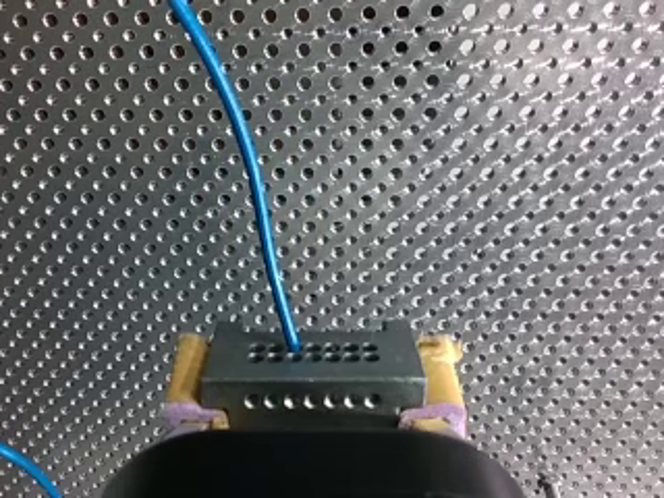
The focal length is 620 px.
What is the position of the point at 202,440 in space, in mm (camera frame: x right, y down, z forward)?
(-17, 25, 80)

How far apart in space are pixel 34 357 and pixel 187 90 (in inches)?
10.69

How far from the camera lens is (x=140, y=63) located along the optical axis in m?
0.40

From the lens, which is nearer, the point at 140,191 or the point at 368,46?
the point at 368,46

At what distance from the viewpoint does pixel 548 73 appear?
0.39m

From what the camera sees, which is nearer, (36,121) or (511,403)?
(36,121)

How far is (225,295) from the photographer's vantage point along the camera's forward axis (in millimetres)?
476

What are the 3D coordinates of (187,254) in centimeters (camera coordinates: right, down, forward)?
(-10.8, 0.4, 46.3)

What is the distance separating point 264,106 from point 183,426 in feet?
1.06

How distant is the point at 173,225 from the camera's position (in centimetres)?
45.6

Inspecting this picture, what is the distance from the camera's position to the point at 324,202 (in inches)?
17.22

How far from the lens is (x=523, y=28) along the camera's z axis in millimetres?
381

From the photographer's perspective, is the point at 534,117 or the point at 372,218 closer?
the point at 534,117

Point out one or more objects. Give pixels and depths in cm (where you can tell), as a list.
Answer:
- blue cable (254, 177)
- connector (312, 360): 11.7 cm
- perforated table (538, 208): 43.0 cm

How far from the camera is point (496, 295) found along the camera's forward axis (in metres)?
0.46

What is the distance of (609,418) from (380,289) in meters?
0.21

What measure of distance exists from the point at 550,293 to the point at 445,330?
0.264ft

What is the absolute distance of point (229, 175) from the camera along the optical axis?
43.3 cm
